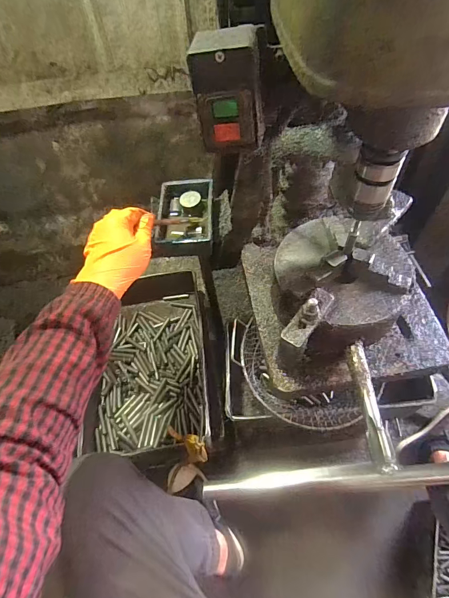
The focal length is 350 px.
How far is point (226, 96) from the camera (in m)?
0.285
